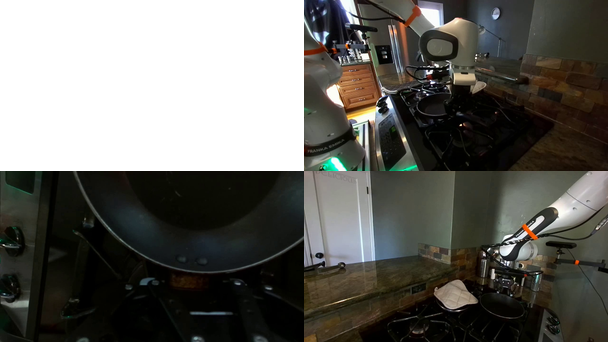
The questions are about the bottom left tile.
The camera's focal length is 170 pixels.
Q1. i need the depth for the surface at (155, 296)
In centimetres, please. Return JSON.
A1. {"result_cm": 10.7}

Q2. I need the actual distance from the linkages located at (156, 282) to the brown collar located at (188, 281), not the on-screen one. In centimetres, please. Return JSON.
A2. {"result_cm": 3.2}

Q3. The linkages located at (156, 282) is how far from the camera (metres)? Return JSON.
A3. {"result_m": 0.125}

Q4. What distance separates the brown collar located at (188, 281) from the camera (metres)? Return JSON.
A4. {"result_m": 0.141}

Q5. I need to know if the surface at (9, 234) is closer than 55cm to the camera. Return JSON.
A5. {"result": true}

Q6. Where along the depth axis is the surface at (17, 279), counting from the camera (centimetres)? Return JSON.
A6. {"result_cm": 27.0}

